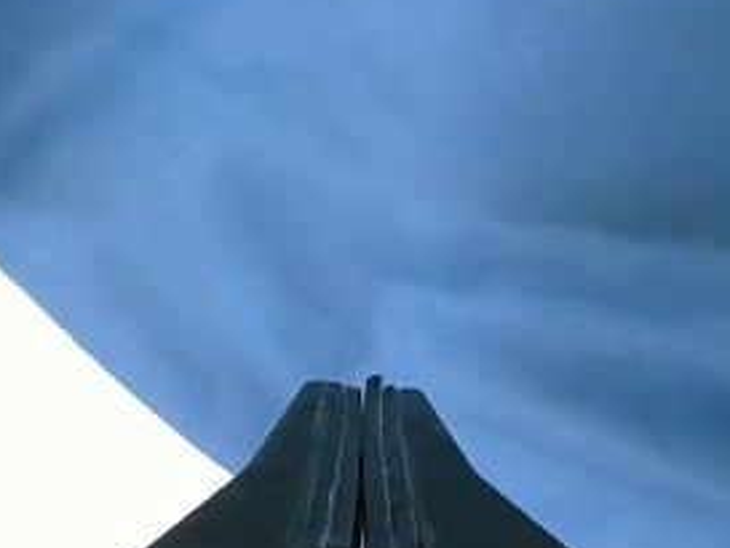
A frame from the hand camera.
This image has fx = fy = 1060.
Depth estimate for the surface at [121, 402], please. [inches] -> 10in, roughly.
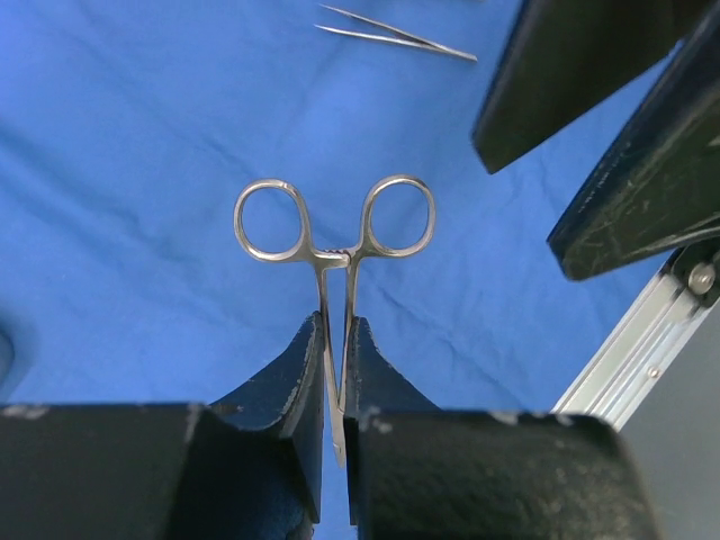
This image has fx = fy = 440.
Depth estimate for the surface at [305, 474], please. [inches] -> 3in, roughly.
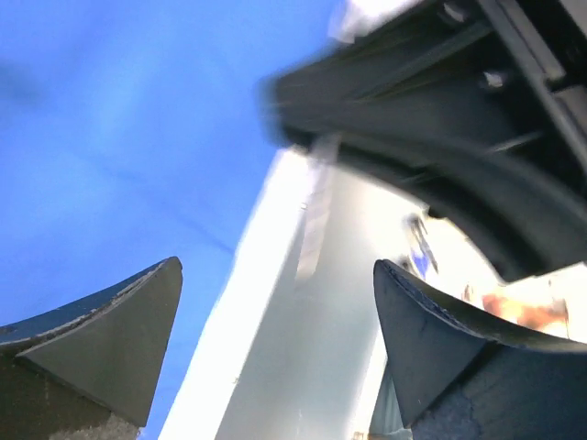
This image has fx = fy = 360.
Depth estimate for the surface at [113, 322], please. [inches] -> 4in, roughly.
